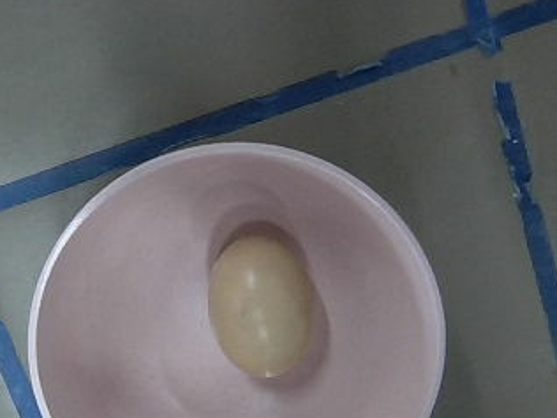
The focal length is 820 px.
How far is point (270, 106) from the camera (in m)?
0.34
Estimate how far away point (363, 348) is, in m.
0.34
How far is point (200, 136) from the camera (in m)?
0.34
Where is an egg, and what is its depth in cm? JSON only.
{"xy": [263, 293], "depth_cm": 32.1}
